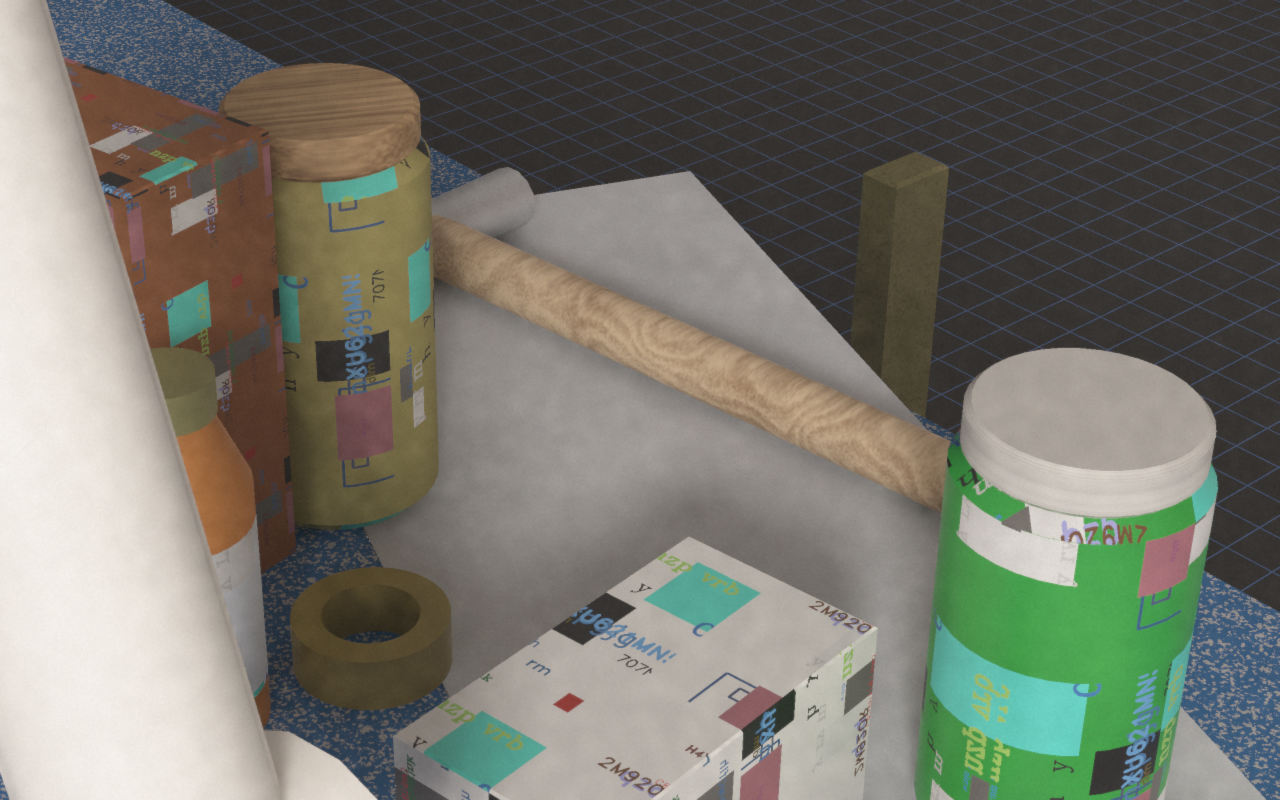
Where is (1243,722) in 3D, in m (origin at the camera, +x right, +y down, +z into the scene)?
(0.193, 0.103, 0.766)

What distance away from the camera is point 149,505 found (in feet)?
1.384

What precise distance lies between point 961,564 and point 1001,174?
8.461 feet

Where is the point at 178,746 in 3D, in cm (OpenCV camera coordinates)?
(-8.3, 6.2, 43.2)

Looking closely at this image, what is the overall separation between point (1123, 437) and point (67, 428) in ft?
1.066

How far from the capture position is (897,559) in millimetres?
839

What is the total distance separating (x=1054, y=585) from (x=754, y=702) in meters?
0.088

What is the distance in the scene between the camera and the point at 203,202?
739 mm

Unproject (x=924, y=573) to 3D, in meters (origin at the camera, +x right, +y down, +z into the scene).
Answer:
(0.099, 0.060, 0.832)

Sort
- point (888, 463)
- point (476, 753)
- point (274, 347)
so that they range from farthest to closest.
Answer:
point (888, 463) → point (274, 347) → point (476, 753)

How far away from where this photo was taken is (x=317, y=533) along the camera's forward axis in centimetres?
84.7

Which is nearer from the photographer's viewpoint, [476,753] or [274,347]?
[476,753]

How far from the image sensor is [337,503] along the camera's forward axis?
0.835m

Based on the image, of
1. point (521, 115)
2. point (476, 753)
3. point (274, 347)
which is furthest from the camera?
point (521, 115)

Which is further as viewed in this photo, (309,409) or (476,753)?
(309,409)

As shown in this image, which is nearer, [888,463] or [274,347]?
[274,347]

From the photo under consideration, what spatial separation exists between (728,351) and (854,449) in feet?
0.230

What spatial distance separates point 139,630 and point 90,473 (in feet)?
0.101

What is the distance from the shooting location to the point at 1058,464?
2.063 feet

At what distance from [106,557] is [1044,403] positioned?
0.314 meters

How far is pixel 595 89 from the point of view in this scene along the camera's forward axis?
3.397 meters

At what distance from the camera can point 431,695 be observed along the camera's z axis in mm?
770

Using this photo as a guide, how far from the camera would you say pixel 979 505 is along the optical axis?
2.123ft
